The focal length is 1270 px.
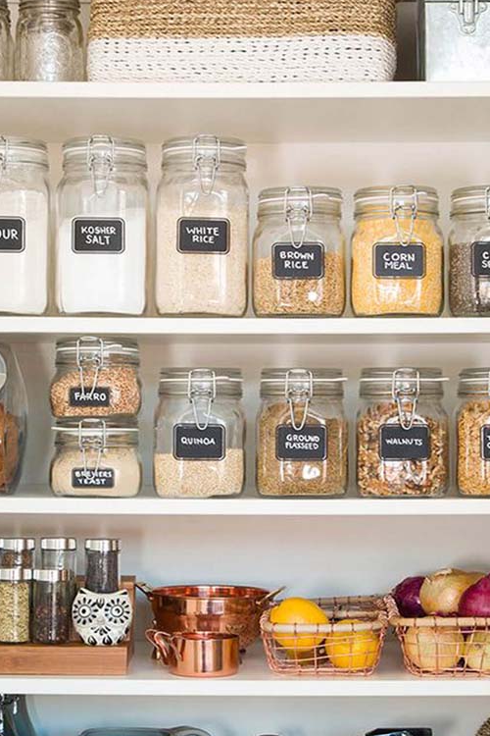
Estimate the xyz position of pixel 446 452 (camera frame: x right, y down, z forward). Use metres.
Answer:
(0.30, 0.13, 1.89)

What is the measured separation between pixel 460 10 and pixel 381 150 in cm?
33

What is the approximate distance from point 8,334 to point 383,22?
2.37 feet

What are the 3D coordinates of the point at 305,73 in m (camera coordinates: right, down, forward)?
(0.09, -0.43, 1.86)

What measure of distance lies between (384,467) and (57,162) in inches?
30.4

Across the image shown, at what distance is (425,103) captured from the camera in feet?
6.17

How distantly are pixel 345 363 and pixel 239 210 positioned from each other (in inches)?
14.4

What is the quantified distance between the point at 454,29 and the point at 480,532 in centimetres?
81

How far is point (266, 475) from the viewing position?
6.12ft

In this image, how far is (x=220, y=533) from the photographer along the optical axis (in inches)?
83.2

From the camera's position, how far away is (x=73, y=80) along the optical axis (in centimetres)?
195

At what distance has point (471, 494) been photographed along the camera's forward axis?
1.85m

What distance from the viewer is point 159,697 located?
2.10 m

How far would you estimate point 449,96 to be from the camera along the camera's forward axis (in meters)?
1.85

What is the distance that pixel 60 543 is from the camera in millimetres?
1892

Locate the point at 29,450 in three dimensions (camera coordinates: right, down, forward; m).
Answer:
(-0.36, 0.14, 2.12)

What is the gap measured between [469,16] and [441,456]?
25.4 inches

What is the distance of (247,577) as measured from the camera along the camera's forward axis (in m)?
2.11
